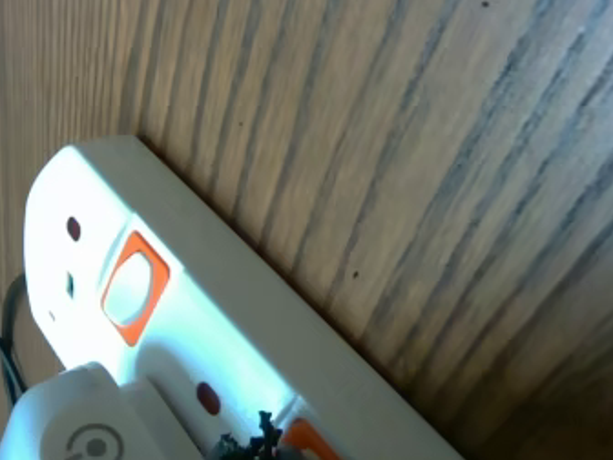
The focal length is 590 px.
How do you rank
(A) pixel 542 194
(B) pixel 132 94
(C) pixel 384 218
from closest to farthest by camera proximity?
(A) pixel 542 194 → (C) pixel 384 218 → (B) pixel 132 94

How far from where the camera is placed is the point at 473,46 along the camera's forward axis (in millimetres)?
82

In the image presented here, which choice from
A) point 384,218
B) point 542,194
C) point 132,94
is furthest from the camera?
point 132,94

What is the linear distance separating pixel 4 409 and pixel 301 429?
0.311 meters

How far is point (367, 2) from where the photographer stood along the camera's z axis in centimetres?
9.2

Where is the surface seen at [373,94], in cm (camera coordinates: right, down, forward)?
(1.0, -2.1, 9.5)

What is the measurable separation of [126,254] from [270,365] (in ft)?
0.139

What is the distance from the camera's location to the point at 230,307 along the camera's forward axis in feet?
0.364

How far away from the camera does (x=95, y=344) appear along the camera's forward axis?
0.136m

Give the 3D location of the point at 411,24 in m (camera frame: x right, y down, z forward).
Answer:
(0.015, -0.029, 0.087)

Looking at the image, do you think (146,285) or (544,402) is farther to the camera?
(146,285)

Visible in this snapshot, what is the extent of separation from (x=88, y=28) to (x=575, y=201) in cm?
12.8

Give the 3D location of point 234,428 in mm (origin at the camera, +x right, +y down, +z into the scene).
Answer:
(-13, 36, 106)

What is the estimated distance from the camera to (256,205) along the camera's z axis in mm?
123

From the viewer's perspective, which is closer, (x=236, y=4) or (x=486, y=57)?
(x=486, y=57)

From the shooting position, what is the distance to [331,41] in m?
0.099

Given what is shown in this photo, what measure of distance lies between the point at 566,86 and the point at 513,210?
1.7 centimetres

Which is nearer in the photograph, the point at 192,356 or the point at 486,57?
the point at 486,57

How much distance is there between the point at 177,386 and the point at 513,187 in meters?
0.072

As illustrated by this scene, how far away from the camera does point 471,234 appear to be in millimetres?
89

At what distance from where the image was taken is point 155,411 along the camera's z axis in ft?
0.354

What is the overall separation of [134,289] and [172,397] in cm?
2.4

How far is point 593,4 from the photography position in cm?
7.0
